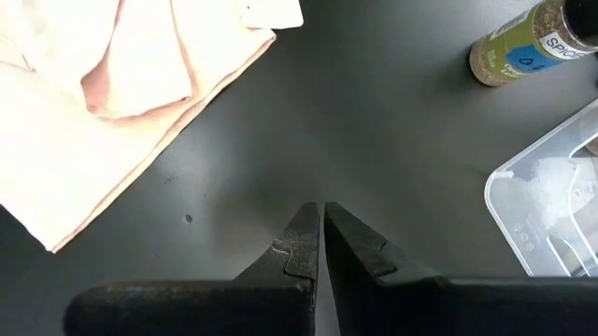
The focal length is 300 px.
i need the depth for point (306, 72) 9.6 inches
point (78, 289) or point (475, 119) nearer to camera point (78, 289)
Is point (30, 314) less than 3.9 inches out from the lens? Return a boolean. false
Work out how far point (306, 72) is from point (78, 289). 9.4 inches
